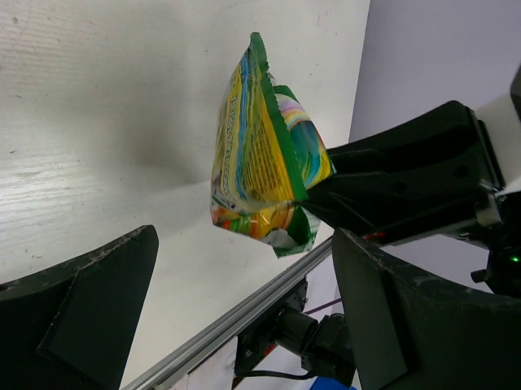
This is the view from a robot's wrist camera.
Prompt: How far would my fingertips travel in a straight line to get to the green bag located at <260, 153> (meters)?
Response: 0.038 m.

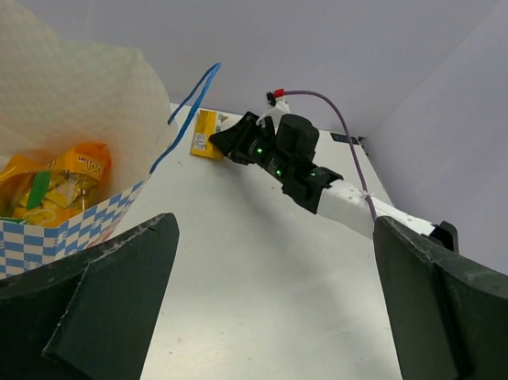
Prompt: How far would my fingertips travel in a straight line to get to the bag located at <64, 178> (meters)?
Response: 0.408 m.

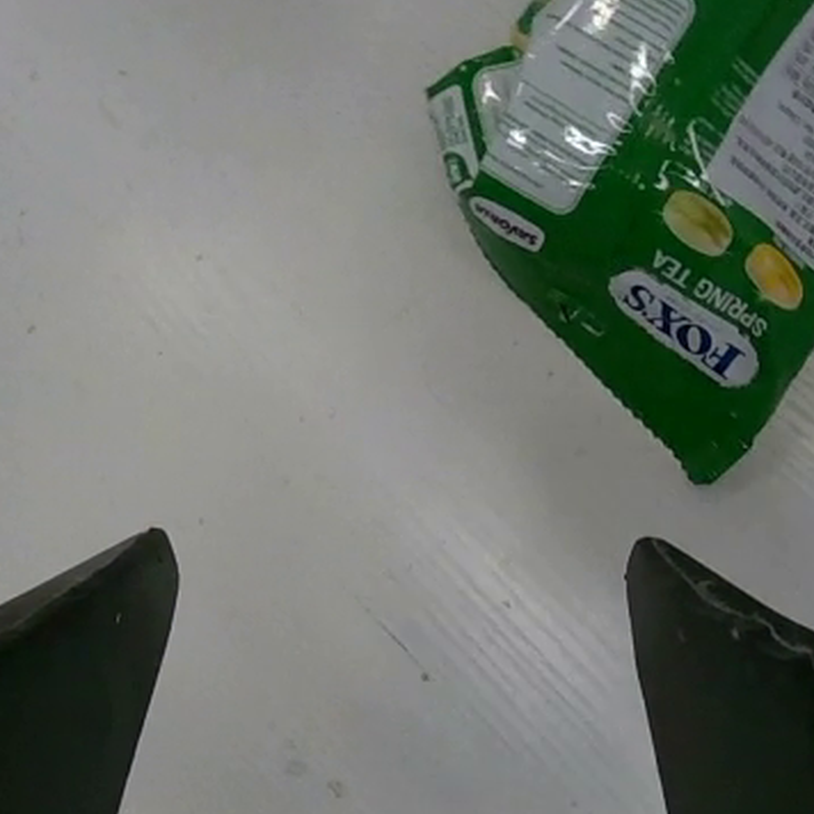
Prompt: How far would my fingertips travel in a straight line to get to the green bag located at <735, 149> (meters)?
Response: 0.135 m.

